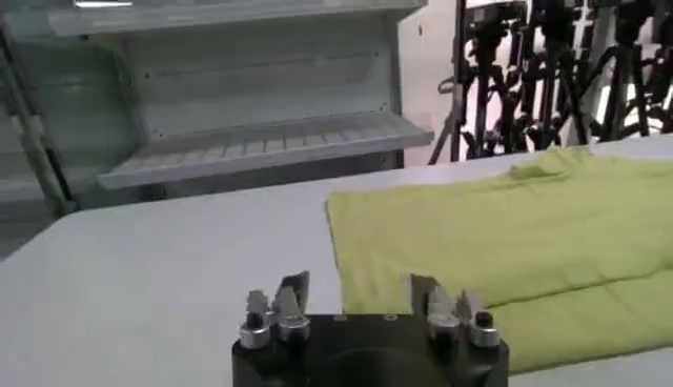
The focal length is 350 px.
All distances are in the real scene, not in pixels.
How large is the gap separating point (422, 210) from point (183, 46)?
1.039 metres

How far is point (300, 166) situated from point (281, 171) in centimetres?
7.1

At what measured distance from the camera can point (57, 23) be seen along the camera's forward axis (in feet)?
2.479

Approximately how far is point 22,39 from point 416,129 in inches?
36.60

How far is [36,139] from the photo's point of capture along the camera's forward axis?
2.337 ft

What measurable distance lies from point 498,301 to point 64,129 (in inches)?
36.69

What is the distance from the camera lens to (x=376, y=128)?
107.2 centimetres

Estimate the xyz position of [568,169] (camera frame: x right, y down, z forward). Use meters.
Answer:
(0.324, -0.034, 0.478)

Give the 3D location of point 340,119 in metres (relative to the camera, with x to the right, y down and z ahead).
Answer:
(0.018, -0.261, 1.206)

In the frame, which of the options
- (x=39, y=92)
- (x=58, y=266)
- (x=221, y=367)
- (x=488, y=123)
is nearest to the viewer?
(x=221, y=367)

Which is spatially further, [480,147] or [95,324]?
[480,147]

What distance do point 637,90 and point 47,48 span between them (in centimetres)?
178.0

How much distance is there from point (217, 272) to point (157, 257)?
8.6 centimetres

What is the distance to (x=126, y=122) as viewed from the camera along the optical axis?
109.8 cm

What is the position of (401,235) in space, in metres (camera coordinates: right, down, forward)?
(0.069, 0.042, 0.360)

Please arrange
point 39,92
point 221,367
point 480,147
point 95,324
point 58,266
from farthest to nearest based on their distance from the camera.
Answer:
point 480,147
point 39,92
point 58,266
point 95,324
point 221,367

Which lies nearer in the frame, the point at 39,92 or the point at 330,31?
the point at 39,92

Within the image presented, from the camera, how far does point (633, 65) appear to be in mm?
1202

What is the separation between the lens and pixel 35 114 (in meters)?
0.699

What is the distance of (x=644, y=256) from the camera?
292 millimetres

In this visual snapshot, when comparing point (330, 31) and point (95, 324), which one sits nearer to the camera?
point (95, 324)

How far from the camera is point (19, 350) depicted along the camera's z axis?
0.864ft

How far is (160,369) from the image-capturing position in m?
0.235
